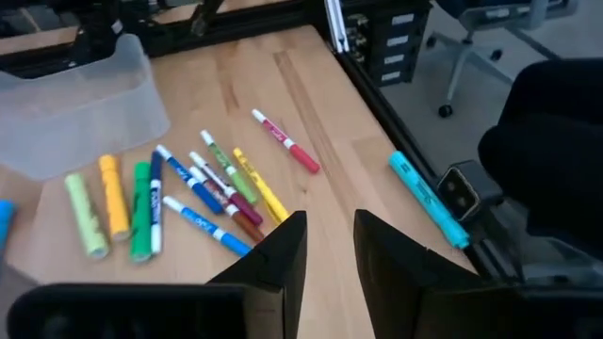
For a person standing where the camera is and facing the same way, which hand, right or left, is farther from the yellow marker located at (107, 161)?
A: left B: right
B: right
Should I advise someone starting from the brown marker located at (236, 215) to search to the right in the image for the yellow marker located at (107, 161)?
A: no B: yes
A: no
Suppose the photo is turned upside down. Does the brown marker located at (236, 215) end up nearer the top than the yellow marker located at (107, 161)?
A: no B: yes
B: yes
